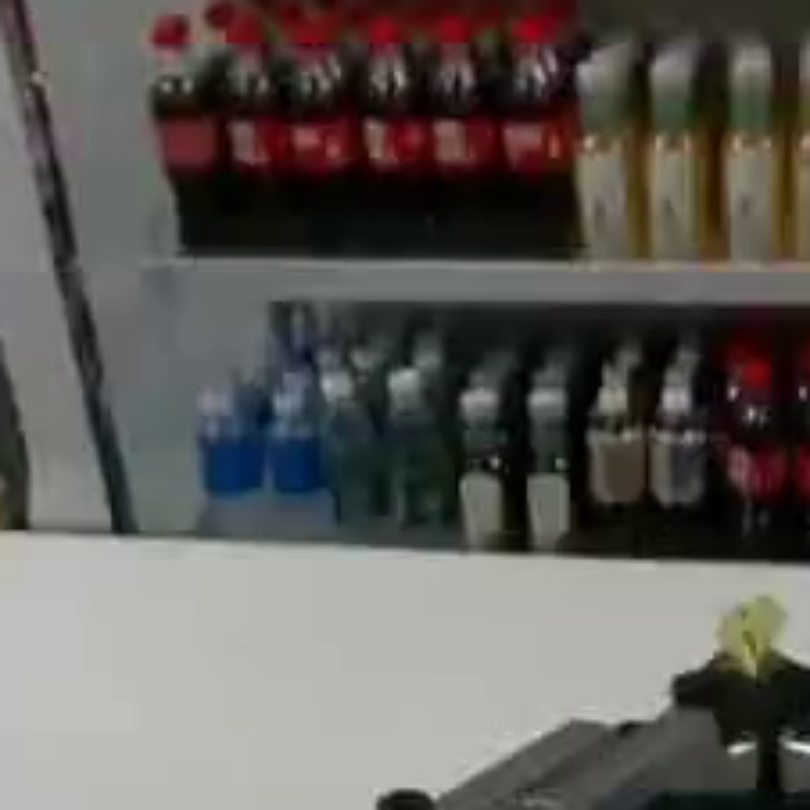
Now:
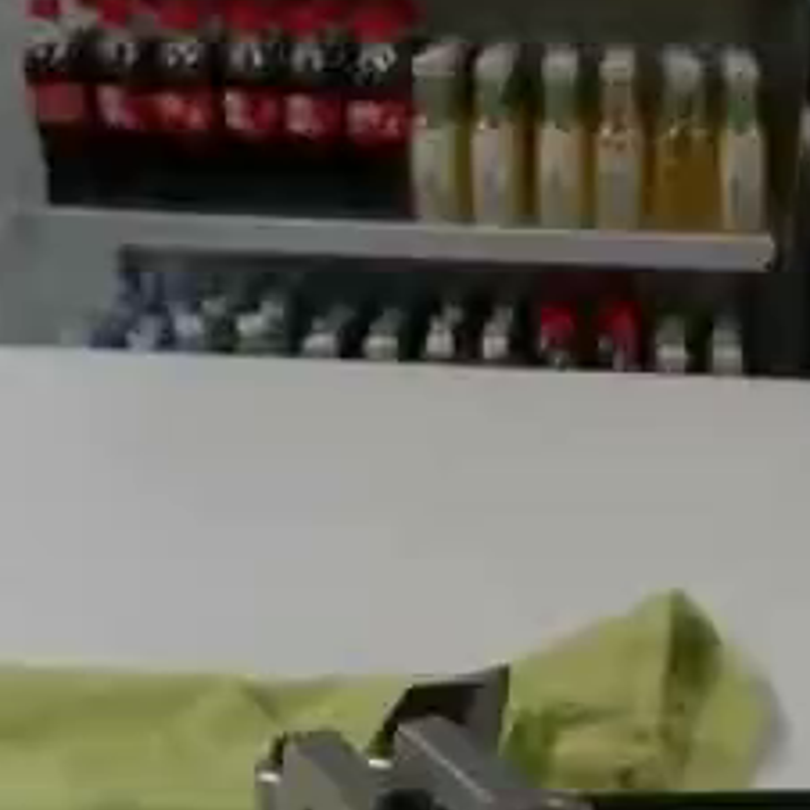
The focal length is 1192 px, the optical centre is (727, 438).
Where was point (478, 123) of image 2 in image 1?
[654, 143]
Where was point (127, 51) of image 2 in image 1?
[257, 81]
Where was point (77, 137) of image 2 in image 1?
[206, 180]
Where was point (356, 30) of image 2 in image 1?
[512, 39]
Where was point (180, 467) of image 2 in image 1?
out of view
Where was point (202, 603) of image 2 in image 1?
out of view
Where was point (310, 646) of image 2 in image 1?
out of view
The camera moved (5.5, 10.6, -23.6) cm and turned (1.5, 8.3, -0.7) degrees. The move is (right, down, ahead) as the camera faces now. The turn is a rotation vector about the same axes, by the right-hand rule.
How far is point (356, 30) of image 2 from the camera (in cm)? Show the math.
Same point in image 1: (512, 39)
Lens distortion: small
With the camera's turn undone = (512, 39) rotated by (-1.5, -8.3, 0.7) degrees = (335, 56)
Parallax in y = 56 − 30 = 26 px
Pixels from centre = 56 − 438 = -382 px
Depth = (focal length × move down − pixels from centre × move ahead) / parallax = (1192 × 10.6 − (-382) × (-23.6)) / 26 = (12635.2 − 9015.2) / 26 = 3620 / 26 = 139.2 cm
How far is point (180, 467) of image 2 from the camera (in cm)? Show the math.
Same point in image 1: out of view, so can't triangulate
Depth ≈ 56.5 cm
